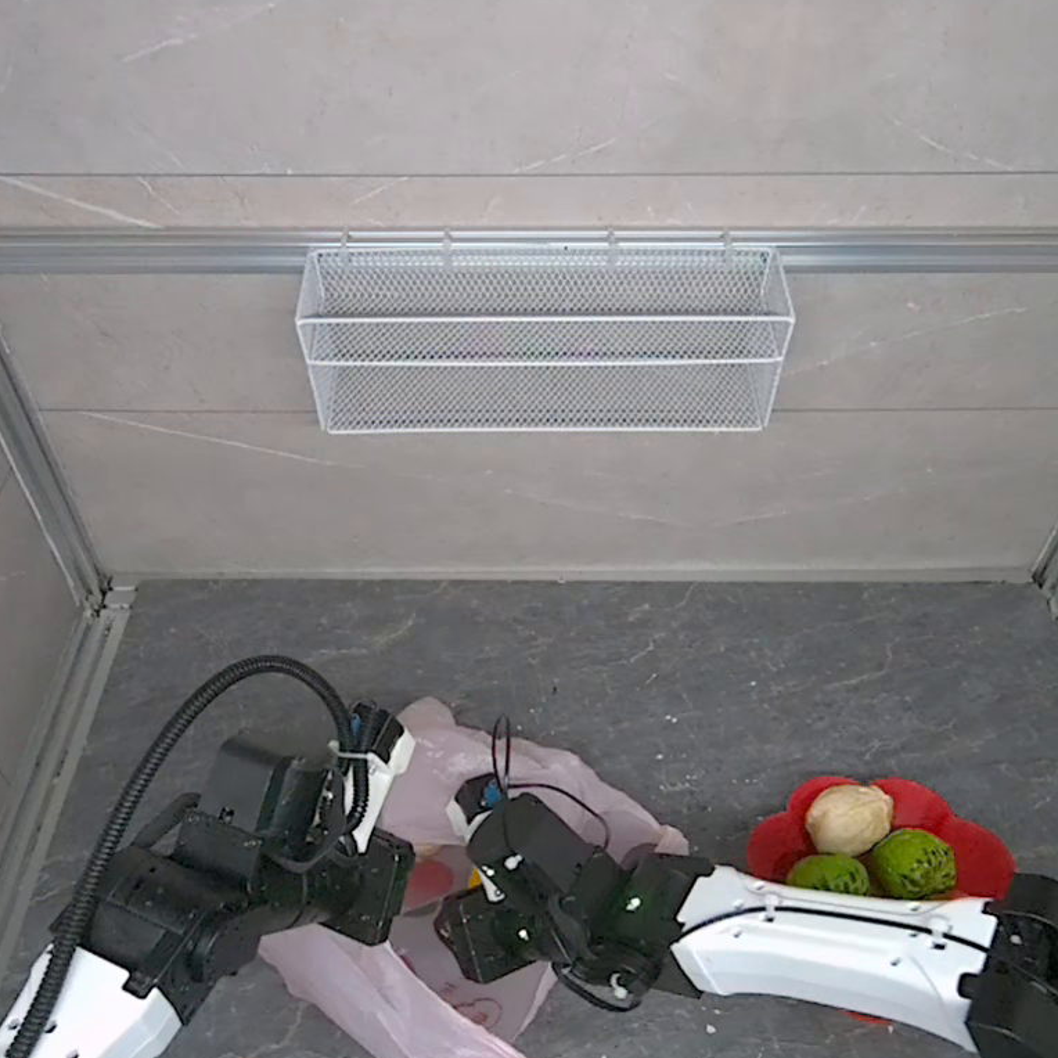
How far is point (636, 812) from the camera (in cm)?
83.9
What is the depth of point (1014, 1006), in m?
0.459
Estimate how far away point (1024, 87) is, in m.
0.847
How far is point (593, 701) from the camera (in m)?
1.116
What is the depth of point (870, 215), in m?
0.928
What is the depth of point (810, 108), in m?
0.856
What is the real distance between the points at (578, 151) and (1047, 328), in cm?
52.7
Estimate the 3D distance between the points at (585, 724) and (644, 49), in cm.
63.0
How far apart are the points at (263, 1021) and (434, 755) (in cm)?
29.6
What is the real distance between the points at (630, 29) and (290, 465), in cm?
56.1
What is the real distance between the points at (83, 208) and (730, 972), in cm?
85.8
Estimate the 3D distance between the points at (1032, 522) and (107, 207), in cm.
105.8
